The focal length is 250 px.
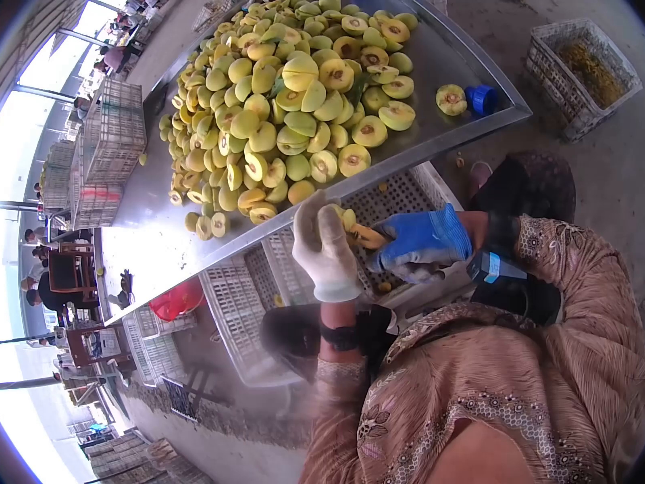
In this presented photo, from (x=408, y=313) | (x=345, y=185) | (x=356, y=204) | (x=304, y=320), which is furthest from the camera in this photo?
(x=356, y=204)

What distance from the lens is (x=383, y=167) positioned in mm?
377

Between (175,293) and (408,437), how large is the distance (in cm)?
96.7

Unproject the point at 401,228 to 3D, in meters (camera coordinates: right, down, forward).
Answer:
(0.087, -0.015, 0.263)

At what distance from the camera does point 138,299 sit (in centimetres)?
83.8

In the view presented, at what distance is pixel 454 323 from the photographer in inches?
12.92

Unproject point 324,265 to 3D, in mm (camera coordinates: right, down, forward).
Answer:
(2, 26, 276)

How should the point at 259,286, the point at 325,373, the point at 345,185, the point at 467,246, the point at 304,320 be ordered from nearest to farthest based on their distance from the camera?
1. the point at 467,246
2. the point at 325,373
3. the point at 345,185
4. the point at 304,320
5. the point at 259,286

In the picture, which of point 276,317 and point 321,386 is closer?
point 321,386

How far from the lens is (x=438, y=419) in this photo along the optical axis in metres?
0.18

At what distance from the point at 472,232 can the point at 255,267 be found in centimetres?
92.1

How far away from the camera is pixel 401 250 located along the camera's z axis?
0.26 meters

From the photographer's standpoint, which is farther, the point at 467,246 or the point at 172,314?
the point at 172,314

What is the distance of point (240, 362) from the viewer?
75.3 centimetres

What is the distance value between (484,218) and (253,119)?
1.321ft

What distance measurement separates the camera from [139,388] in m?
1.59

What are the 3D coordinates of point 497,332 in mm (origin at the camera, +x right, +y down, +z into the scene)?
(198, 104, 218)

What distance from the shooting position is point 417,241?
0.25m

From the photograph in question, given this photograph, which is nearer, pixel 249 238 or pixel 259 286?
pixel 249 238

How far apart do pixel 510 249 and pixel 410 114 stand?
285 millimetres

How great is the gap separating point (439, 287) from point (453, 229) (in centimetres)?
55.5

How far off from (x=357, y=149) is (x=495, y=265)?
304 mm

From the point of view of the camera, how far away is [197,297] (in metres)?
0.97
